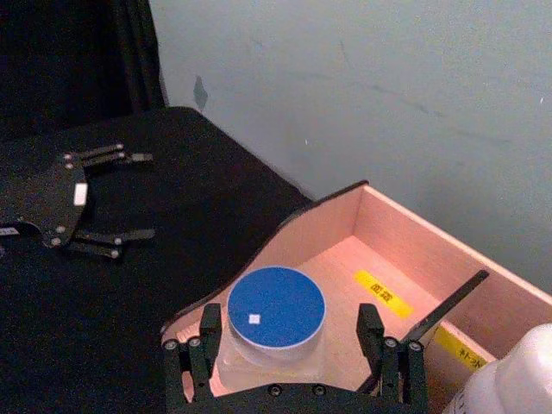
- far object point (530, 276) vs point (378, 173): point (378, 173)
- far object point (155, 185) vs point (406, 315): point (155, 185)
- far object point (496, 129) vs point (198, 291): point (198, 291)
